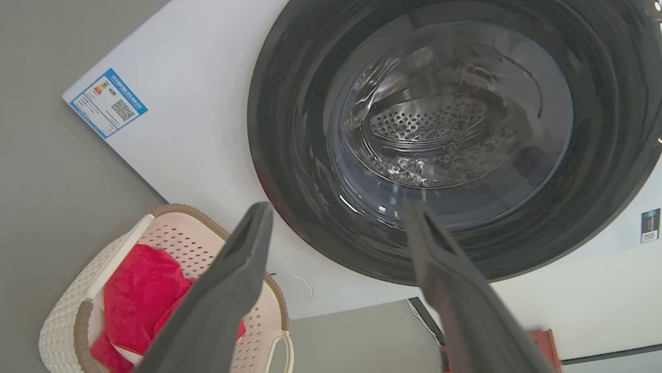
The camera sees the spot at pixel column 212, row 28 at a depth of 14.7 inches.
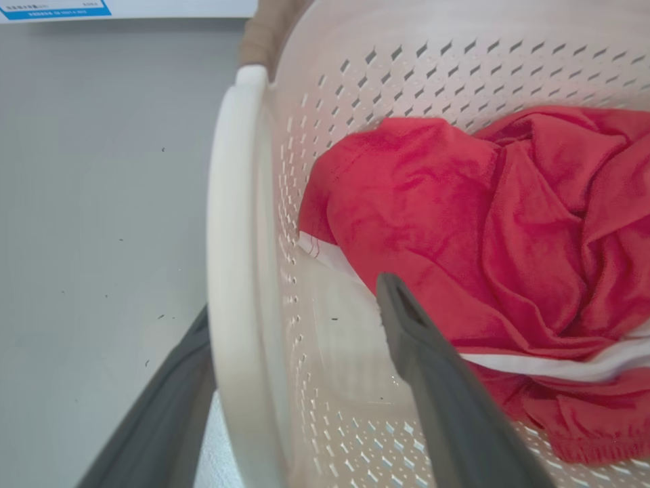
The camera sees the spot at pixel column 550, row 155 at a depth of 7.5 inches.
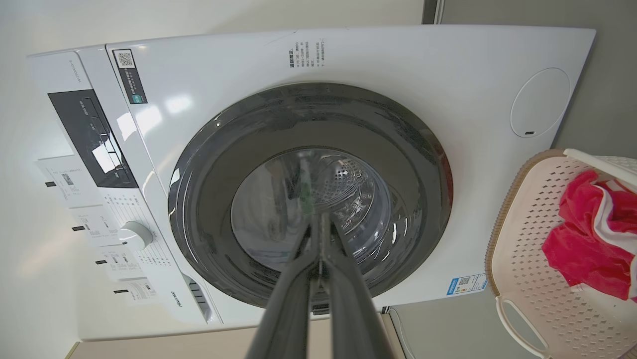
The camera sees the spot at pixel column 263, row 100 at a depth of 12.0 inches.
